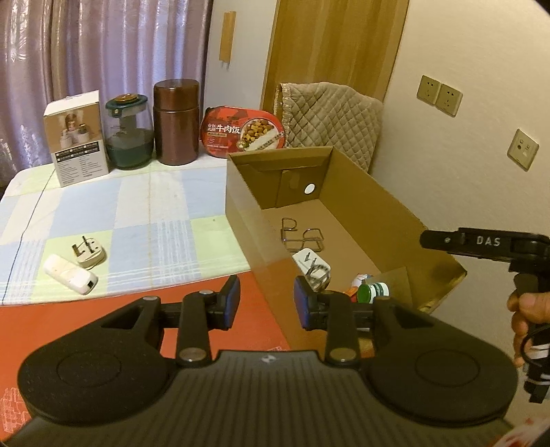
pixel (149, 89) range from camera - 46.5 inches
straight-line distance pixel (348, 15) to pixel (84, 68) - 50.2 inches
more distant: pixel (344, 181) or pixel (348, 15) - pixel (348, 15)
